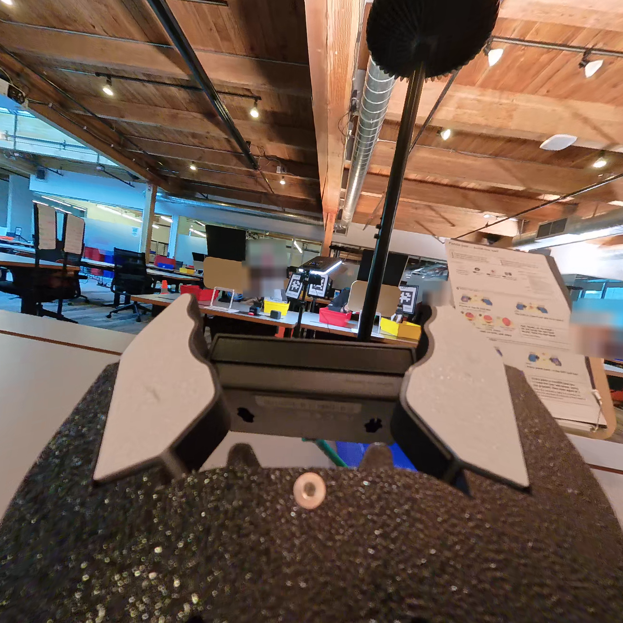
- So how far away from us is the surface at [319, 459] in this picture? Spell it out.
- forty-two centimetres
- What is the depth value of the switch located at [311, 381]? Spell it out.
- ten centimetres
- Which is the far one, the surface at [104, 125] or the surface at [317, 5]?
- the surface at [104, 125]
